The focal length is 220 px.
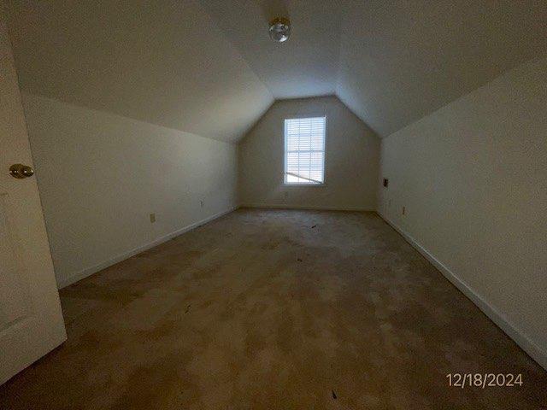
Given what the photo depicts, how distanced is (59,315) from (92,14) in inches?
73.0

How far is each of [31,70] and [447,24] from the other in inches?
108

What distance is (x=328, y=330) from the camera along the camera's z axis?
1346 mm

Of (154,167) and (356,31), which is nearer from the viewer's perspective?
(356,31)

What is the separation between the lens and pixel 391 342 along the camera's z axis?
124 centimetres

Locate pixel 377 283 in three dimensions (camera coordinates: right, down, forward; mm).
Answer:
(890, 671, 1882)

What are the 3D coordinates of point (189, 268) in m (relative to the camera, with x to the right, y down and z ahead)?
(-0.84, 0.64, 2.20)

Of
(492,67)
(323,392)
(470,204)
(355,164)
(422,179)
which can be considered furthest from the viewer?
(355,164)

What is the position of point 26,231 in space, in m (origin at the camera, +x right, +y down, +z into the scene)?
(-1.20, 0.13, 1.07)

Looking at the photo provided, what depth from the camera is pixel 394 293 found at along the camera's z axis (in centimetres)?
173

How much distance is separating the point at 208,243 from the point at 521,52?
314 cm

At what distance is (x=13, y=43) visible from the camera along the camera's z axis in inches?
52.1

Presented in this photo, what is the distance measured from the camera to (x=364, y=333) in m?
1.31

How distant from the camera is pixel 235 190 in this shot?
208 inches

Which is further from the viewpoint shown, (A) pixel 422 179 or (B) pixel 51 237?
(A) pixel 422 179

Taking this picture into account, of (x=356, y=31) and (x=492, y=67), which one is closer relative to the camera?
(x=492, y=67)

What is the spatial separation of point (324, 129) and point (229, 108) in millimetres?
2230

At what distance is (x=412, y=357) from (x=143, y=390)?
4.31ft

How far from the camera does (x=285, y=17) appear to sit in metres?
2.05

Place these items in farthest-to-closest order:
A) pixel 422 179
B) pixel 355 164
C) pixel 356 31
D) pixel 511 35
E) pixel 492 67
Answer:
pixel 355 164
pixel 422 179
pixel 356 31
pixel 492 67
pixel 511 35

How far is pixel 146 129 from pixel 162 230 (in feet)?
4.32

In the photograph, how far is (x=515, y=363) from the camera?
1102 mm

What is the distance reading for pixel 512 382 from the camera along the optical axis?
3.31 feet
